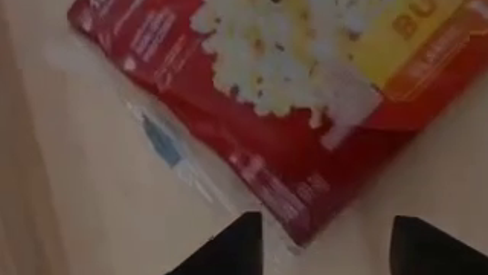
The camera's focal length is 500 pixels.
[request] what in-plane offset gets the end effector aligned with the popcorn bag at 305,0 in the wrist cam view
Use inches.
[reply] Needs 0.2 in left and 1.9 in up to point at the popcorn bag at 305,0.
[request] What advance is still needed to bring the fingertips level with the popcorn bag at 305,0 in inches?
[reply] Close to 1.5 in.
